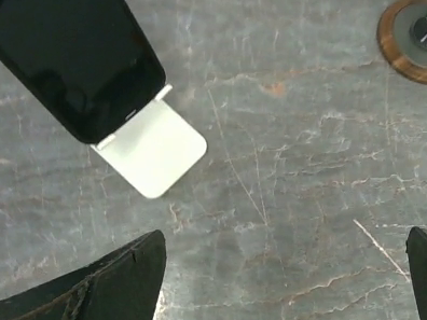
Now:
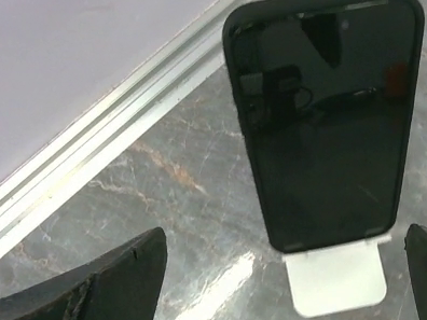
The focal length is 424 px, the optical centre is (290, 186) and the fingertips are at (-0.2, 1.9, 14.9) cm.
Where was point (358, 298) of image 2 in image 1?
[188, 160]
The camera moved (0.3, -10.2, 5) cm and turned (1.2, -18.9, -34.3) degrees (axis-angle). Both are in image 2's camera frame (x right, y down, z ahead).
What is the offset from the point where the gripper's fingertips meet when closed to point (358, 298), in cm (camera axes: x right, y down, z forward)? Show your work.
Match in image 1: (188, 160)
Lens distortion: small
Corrected for the turn = (188, 160) rotated by (-1.2, 18.9, 34.3) degrees = (351, 157)
Shift in y = 157 - 298 = -141 px
Pixels from centre = 157 - 186 = -29 px
Depth = (focal length × move down - pixels from centre × move ahead) / shift = (424 × (-10.2) - (-29) × 5) / (-141) = (-4324.8 - (-145)) / (-141) = -4179.8 / (-141) = 29.6 cm
Right of the camera = (x - centre x) × depth / focal length = (358 - 290) × 29.6 / 424 = 4.7 cm
Down from the camera = (y - centre y) × depth / focal length = (298 - 186) × 29.6 / 424 = 7.8 cm
Offset = (right, down, depth) - fingertips = (4.7, 7.8, 29.6) - (-0.2, 1.9, 14.9) = (4.9, 5.9, 14.7) cm
Would the fingertips close on that exact spot? no
